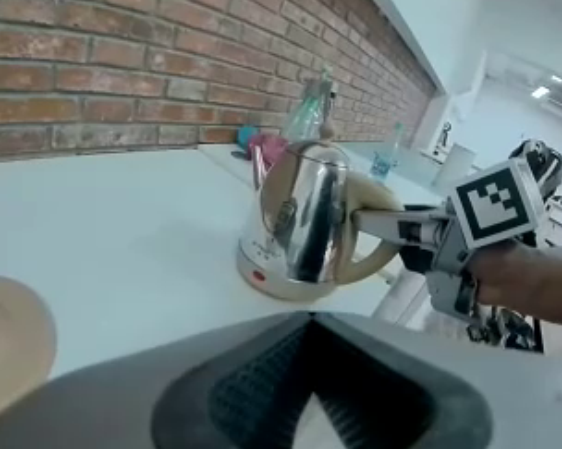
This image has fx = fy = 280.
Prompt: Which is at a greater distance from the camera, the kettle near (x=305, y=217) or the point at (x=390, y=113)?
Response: the point at (x=390, y=113)

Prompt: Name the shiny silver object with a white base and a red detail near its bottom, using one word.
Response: Kettle

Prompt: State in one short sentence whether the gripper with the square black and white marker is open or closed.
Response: It is closed around a handle.

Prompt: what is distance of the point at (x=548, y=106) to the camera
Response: about 150.8 inches

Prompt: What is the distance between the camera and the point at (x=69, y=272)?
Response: about 12.3 inches

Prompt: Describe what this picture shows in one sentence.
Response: A hand-held gripper with a black and white marker holds the beige handle of a shiny metal kettle on a white counter beside a brick wall.

